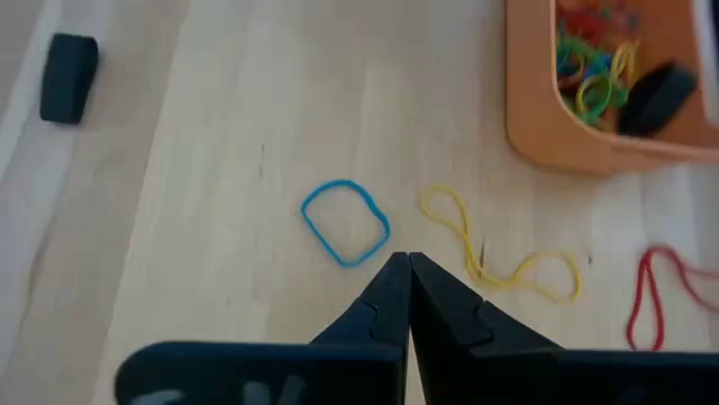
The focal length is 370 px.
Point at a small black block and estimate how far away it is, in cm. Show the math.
Location: (73, 54)
Edge pixels: (60, 122), (77, 36)
Apparent span = sqrt((77 - 60)^2 + (122 - 36)^2) = 88 px
True span ≈ 5.8 cm
Distance from the camera = focal length * true span / apparent span = 370 * 5.8 / 88 = 24.4 cm
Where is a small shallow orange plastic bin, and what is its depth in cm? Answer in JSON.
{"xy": [553, 138], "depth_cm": 23.4}
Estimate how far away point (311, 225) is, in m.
0.25
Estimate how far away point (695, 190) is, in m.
0.30
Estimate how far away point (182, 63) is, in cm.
25.9
